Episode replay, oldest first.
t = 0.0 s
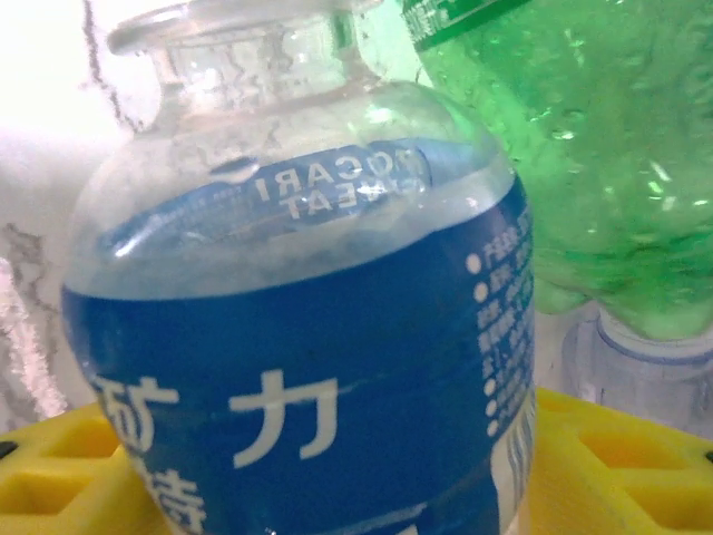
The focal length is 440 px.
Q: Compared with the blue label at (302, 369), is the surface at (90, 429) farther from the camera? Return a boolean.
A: True
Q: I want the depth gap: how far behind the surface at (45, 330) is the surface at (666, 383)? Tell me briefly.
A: 2.5 centimetres more distance.
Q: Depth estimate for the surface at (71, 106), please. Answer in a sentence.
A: Its depth is about 8.4 centimetres.
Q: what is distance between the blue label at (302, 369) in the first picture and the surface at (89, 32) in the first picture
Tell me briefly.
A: 7.9 centimetres or so.
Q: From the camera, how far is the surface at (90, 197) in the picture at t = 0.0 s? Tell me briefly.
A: Looks like 8.5 centimetres.
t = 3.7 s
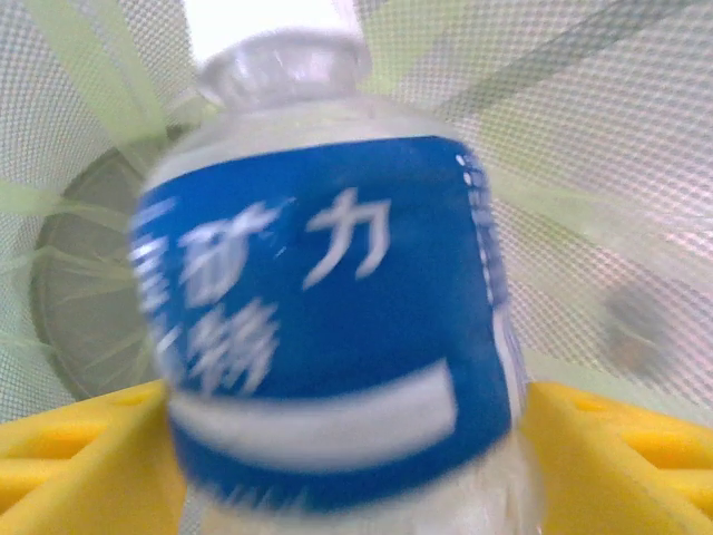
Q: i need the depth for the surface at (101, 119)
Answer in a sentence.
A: It's about 21.1 centimetres away.
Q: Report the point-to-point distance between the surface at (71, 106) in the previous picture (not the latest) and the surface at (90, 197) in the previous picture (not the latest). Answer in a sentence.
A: It's about 1.8 centimetres.
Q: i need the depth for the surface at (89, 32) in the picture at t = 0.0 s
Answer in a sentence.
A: I'd say 8.1 centimetres.
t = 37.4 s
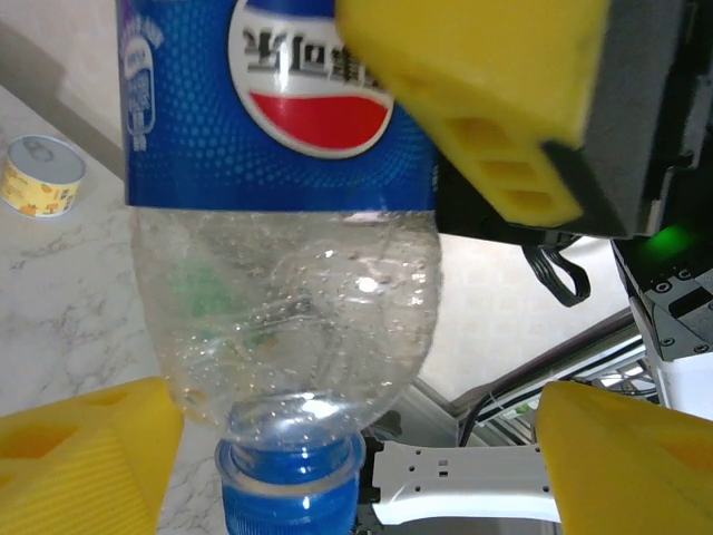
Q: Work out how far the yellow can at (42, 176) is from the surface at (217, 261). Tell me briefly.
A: Best guess: 52.8 centimetres.
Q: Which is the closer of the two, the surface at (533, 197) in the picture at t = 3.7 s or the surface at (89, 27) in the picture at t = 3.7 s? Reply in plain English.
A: The surface at (89, 27) in the picture at t = 3.7 s, it seems.
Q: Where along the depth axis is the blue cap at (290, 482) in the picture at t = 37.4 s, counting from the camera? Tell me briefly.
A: About 8.3 centimetres.
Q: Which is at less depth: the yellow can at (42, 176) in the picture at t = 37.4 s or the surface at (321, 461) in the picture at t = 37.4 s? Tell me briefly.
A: the surface at (321, 461) in the picture at t = 37.4 s
